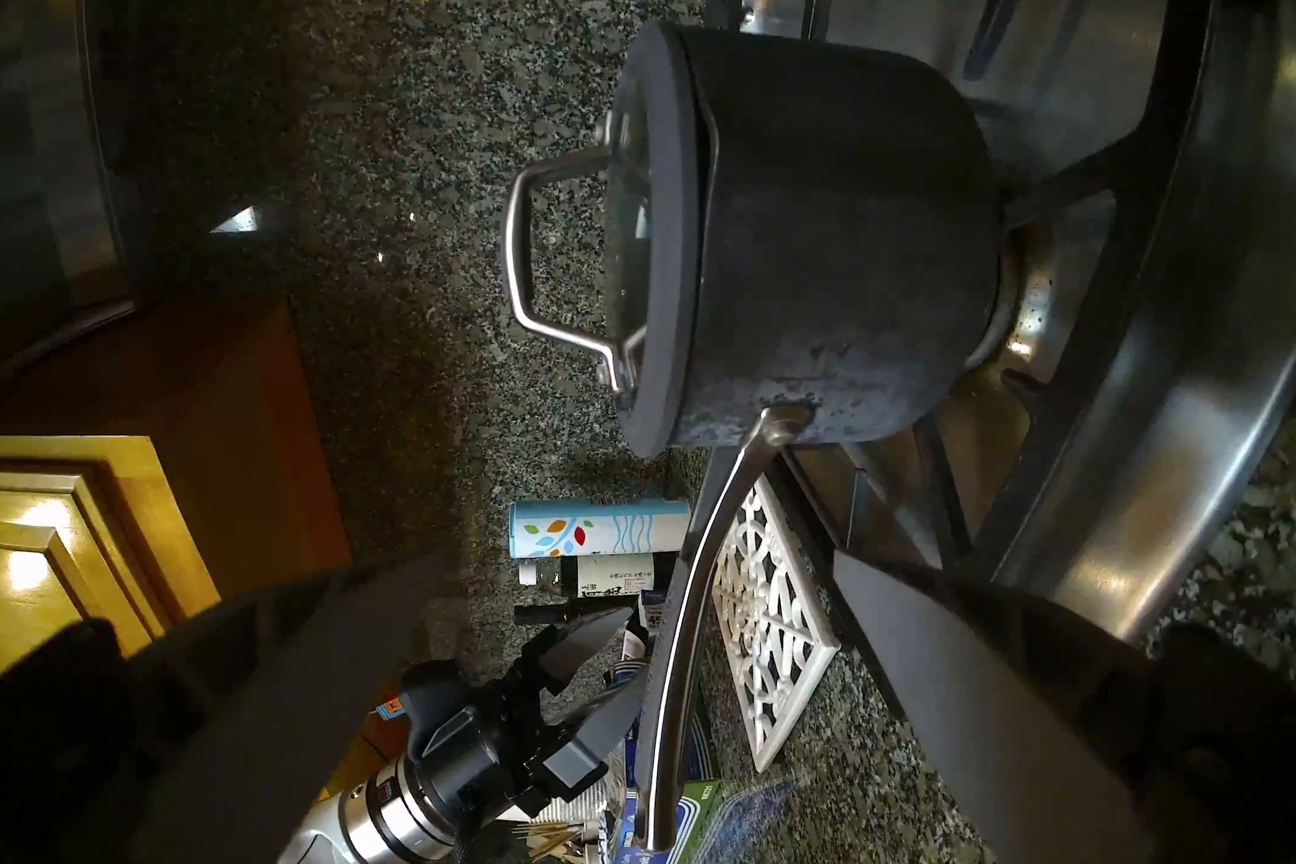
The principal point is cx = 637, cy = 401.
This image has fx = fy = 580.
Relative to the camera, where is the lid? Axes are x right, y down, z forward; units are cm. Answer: [0.7, -4.5, 14.8]
